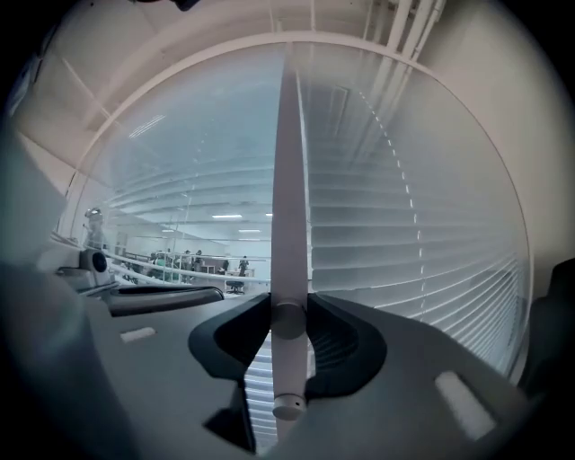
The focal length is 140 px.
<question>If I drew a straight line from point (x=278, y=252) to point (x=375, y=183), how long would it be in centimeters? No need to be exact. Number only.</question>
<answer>16</answer>
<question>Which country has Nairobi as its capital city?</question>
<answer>Nairobi is the capital city of Kenya.</answer>
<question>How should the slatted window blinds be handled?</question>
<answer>Gently, without bending the slats.</answer>
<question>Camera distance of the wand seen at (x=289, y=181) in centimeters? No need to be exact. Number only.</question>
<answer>12</answer>
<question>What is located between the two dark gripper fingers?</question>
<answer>A long, pale vertical bar is between the two gripper fingers.</answer>
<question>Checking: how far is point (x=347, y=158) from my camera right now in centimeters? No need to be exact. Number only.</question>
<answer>18</answer>
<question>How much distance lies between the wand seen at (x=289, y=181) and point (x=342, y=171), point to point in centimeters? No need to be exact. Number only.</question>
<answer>9</answer>
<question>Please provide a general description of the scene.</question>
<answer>A gripper with dark fingers is positioned around a long, pale vertical bar. Behind it are horizontal window blinds, and a brightly lit room is visible to the left. Pale walls and pipes appear toward the top of the view.</answer>
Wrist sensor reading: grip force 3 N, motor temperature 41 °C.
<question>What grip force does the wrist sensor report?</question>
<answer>3 N.</answer>
